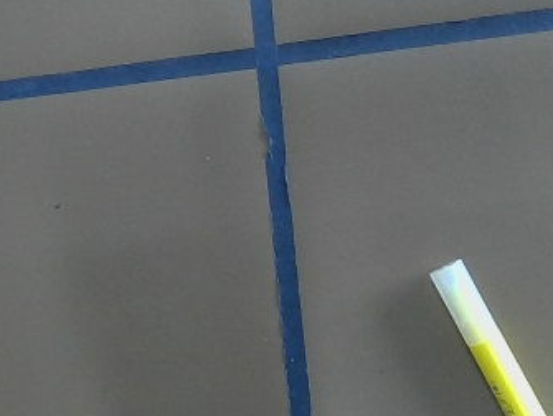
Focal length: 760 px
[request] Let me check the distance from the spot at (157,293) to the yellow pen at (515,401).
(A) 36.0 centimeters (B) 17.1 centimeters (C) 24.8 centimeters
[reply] B
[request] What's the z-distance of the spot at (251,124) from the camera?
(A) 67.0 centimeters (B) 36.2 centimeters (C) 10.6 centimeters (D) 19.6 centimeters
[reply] B
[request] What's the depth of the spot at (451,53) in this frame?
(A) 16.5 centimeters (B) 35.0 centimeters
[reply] B
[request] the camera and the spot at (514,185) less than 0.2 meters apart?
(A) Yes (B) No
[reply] B
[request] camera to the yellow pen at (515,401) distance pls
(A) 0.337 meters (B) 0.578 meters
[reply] A
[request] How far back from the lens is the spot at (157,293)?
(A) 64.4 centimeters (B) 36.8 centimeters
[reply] B
